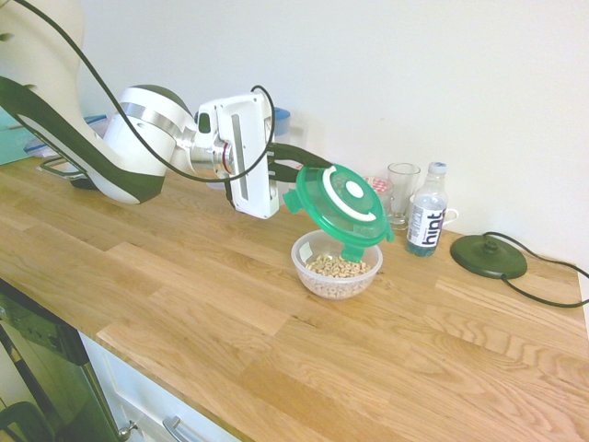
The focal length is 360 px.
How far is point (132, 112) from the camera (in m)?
0.51
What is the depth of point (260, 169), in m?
0.56
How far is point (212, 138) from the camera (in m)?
0.55
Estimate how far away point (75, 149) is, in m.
0.41
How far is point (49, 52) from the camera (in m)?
0.33
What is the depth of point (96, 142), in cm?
42.2
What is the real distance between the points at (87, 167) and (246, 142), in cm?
21.5
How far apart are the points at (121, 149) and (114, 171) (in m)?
0.05
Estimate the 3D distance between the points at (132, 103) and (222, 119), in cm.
12.5
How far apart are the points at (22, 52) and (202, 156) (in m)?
0.27
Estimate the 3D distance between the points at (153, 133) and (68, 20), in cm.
19.5
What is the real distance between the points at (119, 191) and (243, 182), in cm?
18.6
